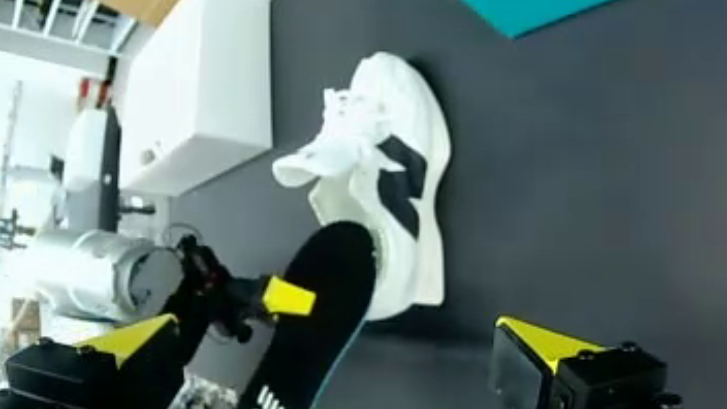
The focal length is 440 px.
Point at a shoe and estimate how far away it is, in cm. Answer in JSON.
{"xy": [381, 153], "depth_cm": 42.2}
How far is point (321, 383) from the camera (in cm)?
30.6
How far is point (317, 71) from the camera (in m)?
0.639
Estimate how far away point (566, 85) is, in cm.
36.8
